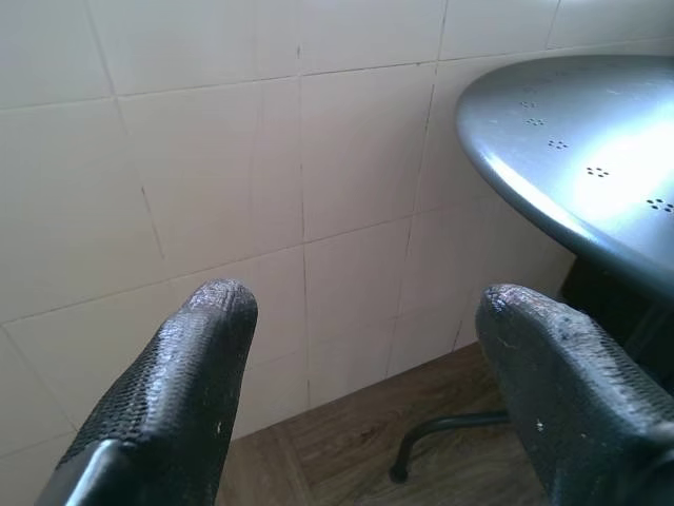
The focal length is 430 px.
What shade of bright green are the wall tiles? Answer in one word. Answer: White
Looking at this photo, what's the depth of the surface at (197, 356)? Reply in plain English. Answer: In this image, the depth of the surface at (197, 356) is roughly 0.068 meters.
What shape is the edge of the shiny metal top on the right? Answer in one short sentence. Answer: Its visible edge is curved and rounded.
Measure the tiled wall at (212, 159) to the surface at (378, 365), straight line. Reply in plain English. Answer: Between the tiled wall at (212, 159) and the surface at (378, 365), the distance is 0.605 meters.
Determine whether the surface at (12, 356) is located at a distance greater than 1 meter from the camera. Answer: No.
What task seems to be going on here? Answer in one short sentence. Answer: No clear task can be seen, as the open gripper is holding nothing and just faces a wall and floor.
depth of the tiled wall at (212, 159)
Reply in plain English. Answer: The camera is separated from the tiled wall at (212, 159) by 0.475 meters.
